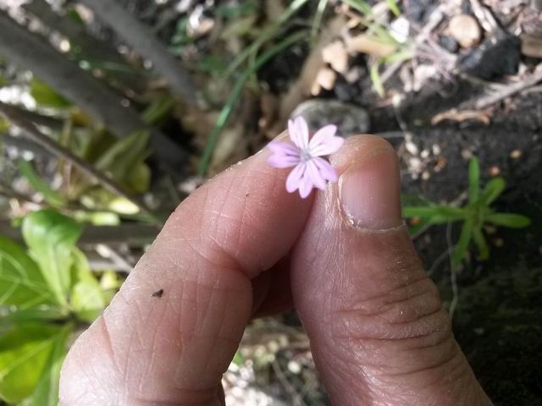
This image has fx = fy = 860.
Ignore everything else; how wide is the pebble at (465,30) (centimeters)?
Probably around 2.0 centimeters.
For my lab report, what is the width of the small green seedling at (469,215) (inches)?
My estimate is 2.3 inches.
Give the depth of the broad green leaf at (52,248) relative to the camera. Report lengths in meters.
The broad green leaf at (52,248) sits about 0.470 meters away.
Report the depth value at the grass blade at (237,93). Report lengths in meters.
Looks like 0.514 meters.
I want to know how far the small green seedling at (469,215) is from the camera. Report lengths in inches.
17.3 inches.
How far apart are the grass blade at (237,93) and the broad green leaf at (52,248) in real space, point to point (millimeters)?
Straight line: 141 millimeters.
